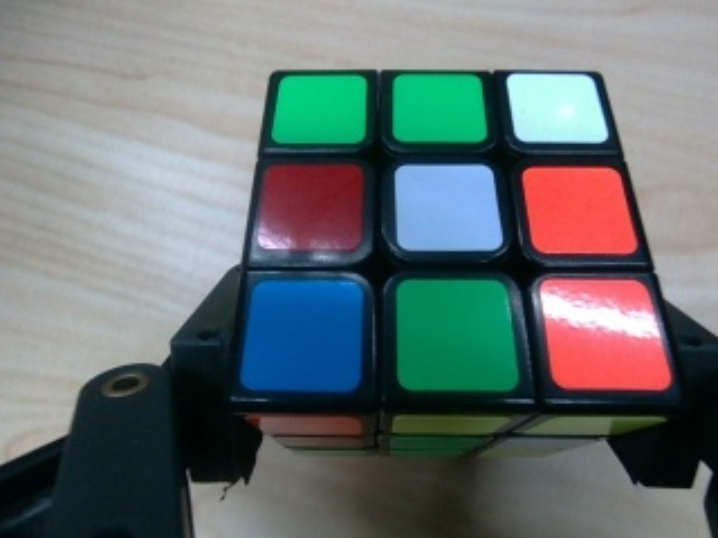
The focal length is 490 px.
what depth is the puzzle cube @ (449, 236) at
Approximately 6.9 cm
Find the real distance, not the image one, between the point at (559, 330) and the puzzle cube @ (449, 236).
Approximately 1.9 cm
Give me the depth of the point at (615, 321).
Approximately 6.3 cm
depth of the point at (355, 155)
Approximately 7.8 cm
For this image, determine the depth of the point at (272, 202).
Approximately 7.4 cm
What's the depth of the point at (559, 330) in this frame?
Approximately 6.3 cm
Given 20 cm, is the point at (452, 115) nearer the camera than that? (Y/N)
Y
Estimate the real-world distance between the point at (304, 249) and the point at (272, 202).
Approximately 1.0 cm
